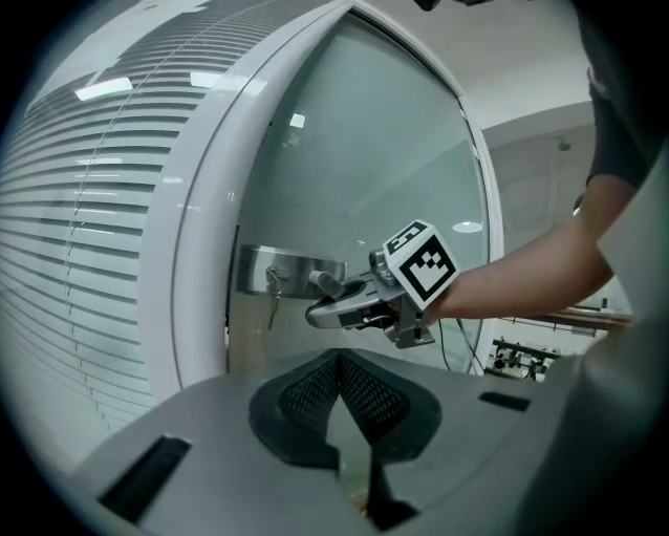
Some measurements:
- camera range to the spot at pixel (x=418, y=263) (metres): 0.145
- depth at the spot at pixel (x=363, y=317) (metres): 0.180
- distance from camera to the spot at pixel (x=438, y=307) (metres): 0.183
